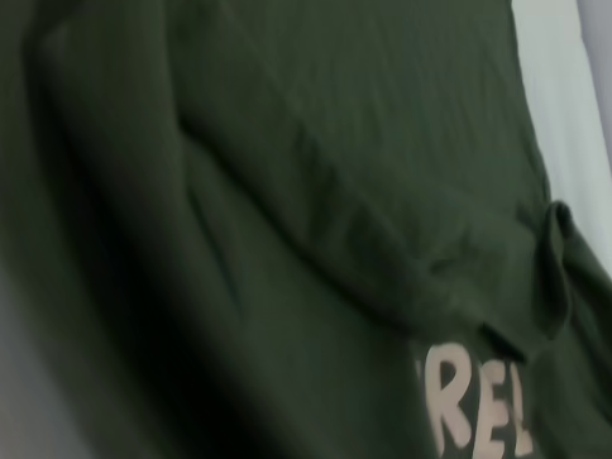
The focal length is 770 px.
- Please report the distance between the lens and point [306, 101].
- 0.319 m
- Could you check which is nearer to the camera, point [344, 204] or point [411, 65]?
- Point [344, 204]
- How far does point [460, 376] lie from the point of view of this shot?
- 0.398 m
